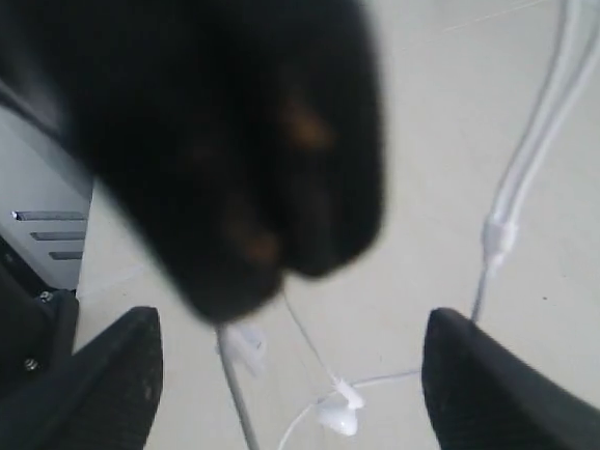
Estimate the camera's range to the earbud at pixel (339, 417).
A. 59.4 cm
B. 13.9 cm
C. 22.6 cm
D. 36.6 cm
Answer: D
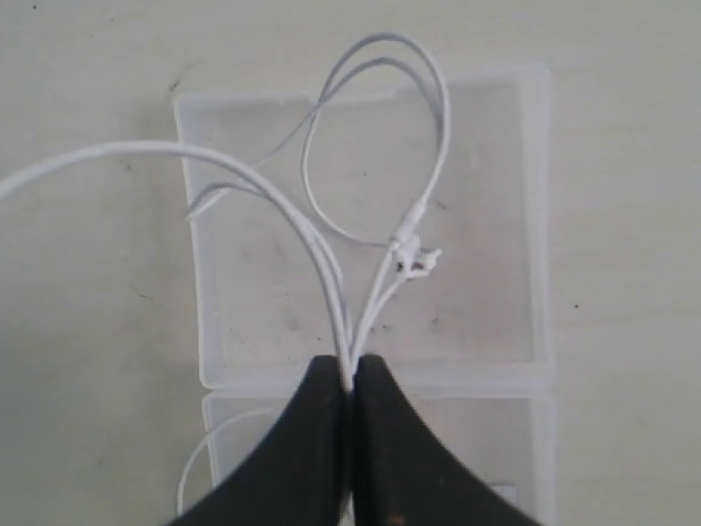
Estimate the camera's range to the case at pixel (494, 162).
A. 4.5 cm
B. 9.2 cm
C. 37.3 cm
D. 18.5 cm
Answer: D
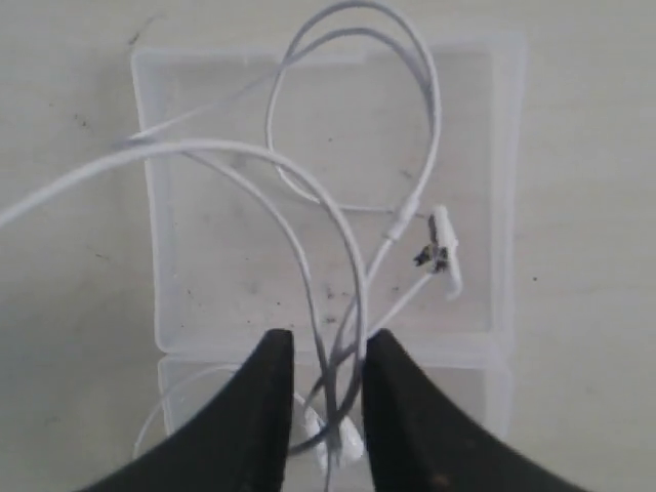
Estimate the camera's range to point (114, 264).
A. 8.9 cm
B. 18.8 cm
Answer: B
